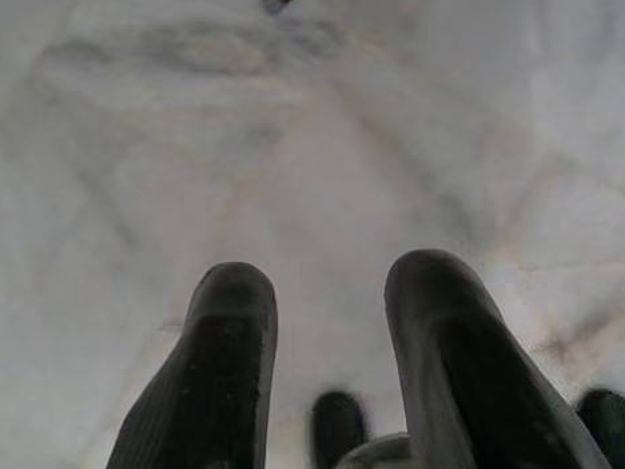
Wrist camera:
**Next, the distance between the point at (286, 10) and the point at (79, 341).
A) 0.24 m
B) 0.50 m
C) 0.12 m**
B) 0.50 m

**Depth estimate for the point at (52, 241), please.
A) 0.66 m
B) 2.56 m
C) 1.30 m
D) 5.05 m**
A) 0.66 m

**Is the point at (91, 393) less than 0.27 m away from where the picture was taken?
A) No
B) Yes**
A) No

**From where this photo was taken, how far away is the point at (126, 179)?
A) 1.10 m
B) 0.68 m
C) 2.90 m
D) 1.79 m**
B) 0.68 m

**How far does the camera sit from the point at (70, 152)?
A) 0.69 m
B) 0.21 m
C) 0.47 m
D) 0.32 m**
A) 0.69 m

